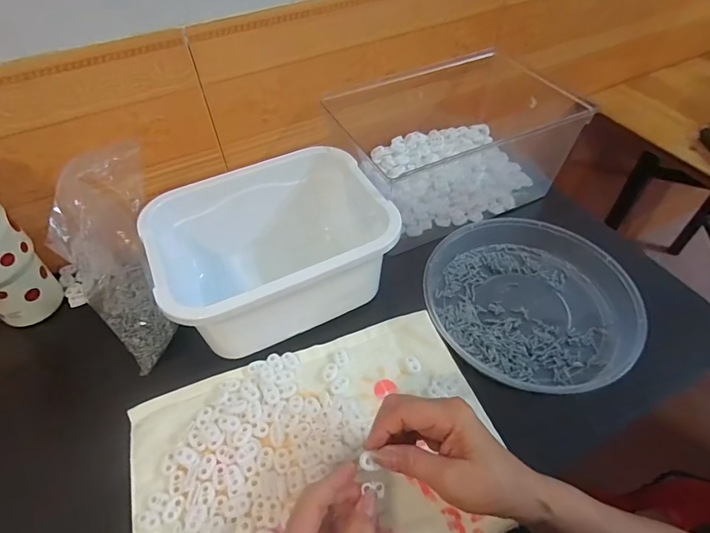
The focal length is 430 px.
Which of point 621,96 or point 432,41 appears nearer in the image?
point 432,41

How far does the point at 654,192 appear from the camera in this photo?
5.046 feet

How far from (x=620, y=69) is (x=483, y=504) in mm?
963

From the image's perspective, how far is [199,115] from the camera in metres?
0.533

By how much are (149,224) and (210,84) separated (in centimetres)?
19.3

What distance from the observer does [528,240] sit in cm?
57.1

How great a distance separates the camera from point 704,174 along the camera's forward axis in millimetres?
717

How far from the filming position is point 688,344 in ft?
1.913

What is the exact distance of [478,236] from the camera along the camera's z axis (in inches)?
22.52

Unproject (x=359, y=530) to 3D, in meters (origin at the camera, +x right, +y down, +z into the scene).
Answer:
(0.003, 0.183, 0.298)

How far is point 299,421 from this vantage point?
42.5cm

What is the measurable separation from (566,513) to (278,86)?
54.2 centimetres

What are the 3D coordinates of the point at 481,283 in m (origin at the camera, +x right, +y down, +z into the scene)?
(0.159, 0.021, 0.538)

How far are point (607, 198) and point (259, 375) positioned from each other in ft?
4.104

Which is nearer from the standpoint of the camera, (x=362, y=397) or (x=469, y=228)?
(x=362, y=397)

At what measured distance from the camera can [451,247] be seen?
56.8 cm

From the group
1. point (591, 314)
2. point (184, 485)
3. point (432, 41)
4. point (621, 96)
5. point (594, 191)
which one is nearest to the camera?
point (184, 485)

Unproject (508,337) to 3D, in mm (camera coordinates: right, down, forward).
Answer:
(174, 80, 484)

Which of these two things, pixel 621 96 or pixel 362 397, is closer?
pixel 362 397

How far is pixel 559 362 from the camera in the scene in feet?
1.525

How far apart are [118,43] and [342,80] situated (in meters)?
0.277

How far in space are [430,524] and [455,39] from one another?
0.623 m

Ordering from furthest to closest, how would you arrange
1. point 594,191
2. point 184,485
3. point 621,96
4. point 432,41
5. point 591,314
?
point 594,191
point 621,96
point 432,41
point 591,314
point 184,485
